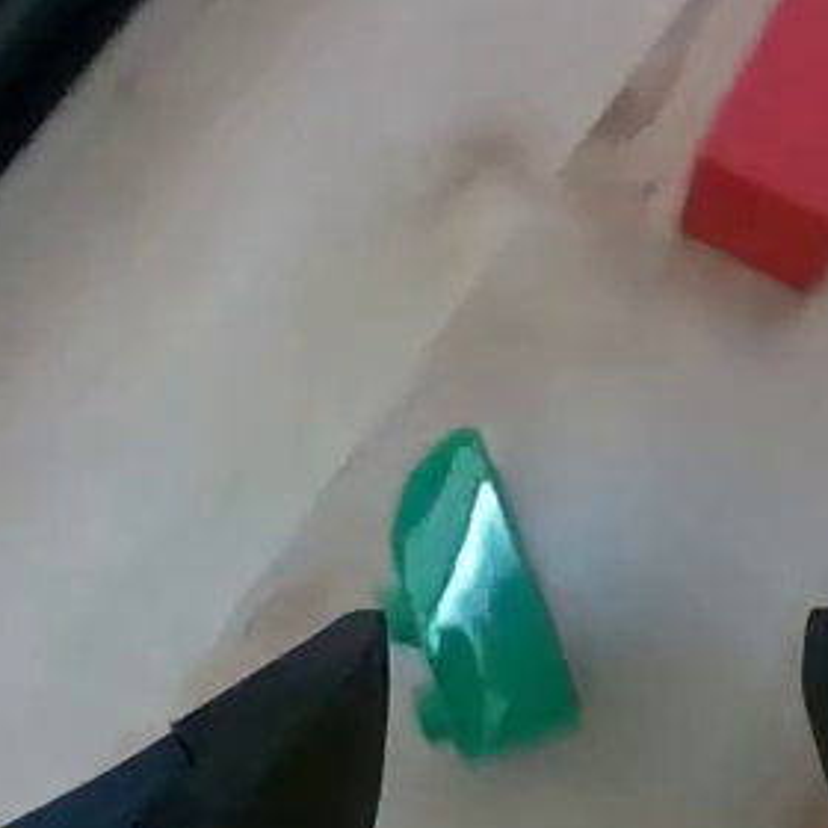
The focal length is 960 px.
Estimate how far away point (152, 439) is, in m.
0.186
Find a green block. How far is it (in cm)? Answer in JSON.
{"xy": [474, 601], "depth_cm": 14.4}
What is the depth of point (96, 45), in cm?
19.8
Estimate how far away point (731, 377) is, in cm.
18.1
